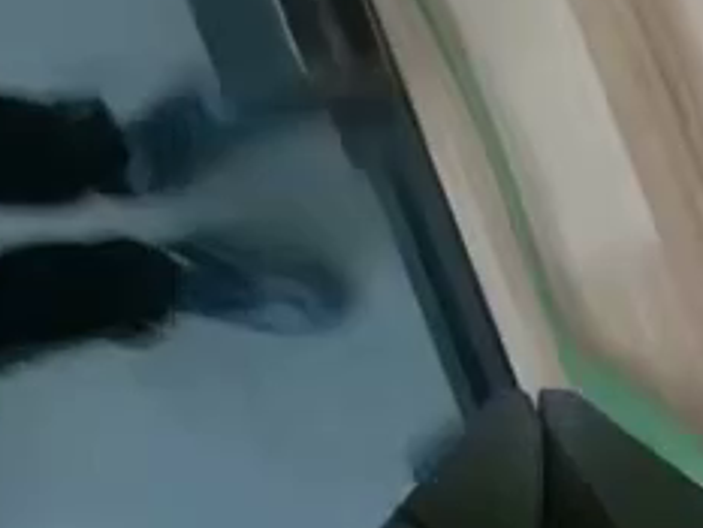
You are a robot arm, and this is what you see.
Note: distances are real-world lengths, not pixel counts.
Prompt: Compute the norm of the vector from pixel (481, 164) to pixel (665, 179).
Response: 0.053 m

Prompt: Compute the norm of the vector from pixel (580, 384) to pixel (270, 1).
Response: 0.135 m

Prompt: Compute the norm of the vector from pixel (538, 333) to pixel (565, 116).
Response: 0.063 m

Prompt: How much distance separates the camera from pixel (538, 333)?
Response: 0.281 m

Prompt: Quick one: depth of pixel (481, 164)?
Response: 0.282 m

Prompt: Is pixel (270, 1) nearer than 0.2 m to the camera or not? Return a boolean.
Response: false

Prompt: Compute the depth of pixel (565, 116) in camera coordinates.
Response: 0.268 m

